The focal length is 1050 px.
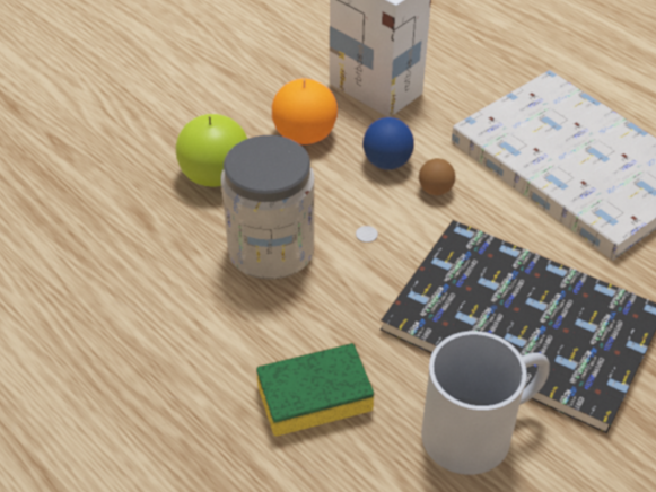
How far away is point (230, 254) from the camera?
1.046 meters

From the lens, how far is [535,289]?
1.020 meters

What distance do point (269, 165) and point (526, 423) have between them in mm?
332

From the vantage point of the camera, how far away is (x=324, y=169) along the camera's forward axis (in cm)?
115.6

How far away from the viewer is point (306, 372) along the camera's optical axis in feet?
3.067

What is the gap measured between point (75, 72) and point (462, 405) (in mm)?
687

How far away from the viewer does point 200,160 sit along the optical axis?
42.79 inches

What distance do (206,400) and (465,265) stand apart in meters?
0.288

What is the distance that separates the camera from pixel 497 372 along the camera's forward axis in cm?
90.2

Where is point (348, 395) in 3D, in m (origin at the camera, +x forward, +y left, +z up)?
(0.919, -0.018, -0.130)

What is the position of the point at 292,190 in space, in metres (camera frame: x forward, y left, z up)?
(0.966, 0.032, 0.051)

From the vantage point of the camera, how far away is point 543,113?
3.899 ft

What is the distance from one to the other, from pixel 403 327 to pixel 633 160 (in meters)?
0.345

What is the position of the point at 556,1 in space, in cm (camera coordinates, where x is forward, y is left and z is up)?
(138.3, -30.1, 32.3)

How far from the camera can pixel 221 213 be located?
1109mm

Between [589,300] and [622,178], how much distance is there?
17.4 cm

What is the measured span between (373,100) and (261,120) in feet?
0.430

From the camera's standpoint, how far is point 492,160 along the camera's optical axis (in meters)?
1.145
